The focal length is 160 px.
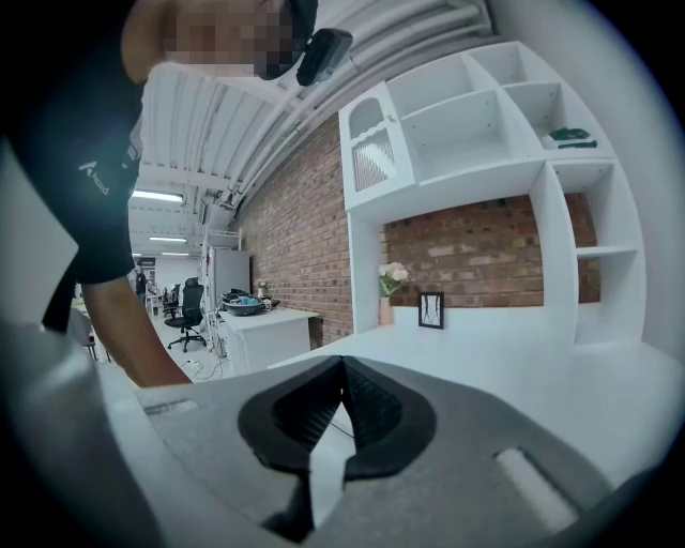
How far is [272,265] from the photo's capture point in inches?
74.32

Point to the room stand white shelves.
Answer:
[471, 117]

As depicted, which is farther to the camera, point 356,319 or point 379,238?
point 379,238

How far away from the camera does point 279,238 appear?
5.817 ft

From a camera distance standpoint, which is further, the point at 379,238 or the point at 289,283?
the point at 289,283

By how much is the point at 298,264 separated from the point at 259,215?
136.8cm

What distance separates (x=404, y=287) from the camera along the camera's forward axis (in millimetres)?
832

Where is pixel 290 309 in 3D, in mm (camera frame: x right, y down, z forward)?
(-513, 373, 1499)

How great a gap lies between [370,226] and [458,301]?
1.838 ft

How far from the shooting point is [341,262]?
3.749ft

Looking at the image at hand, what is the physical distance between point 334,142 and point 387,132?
925 millimetres

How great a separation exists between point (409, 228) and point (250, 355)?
120.2cm

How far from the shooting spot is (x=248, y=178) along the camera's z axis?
198.1 centimetres

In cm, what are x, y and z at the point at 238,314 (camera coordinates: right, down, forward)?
(-84.4, 34.3, 113.9)

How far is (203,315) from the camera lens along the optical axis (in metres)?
2.504

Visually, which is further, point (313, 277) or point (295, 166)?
point (295, 166)

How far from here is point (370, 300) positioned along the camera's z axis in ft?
2.454

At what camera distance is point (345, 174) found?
0.670 meters
